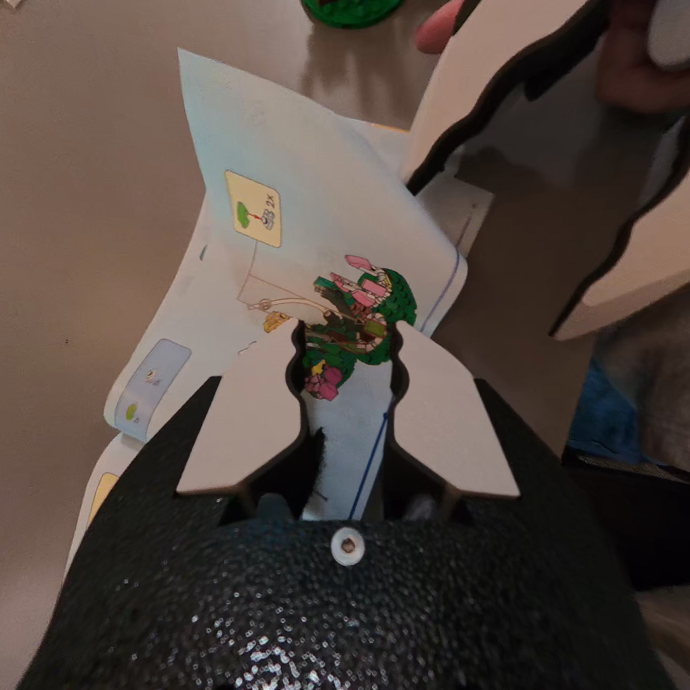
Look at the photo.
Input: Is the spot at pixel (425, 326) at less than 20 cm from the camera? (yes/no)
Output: yes
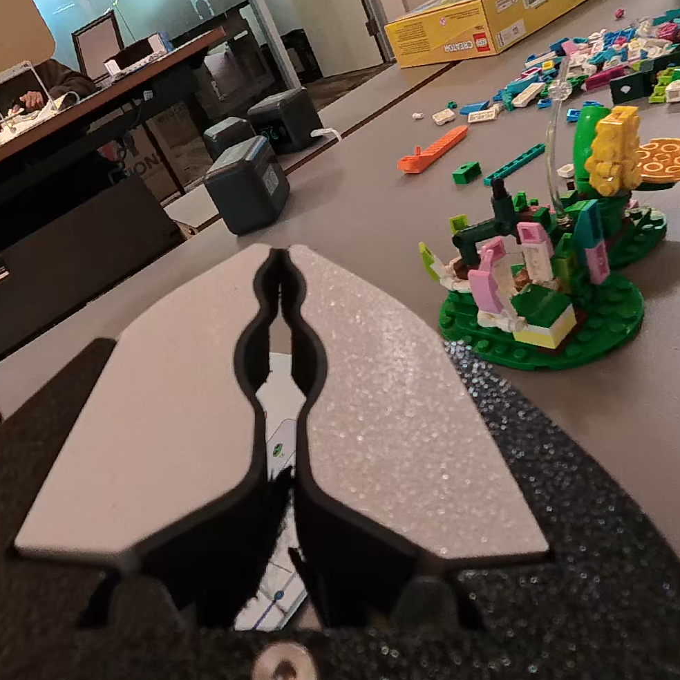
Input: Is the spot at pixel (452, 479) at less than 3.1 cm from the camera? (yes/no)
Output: no
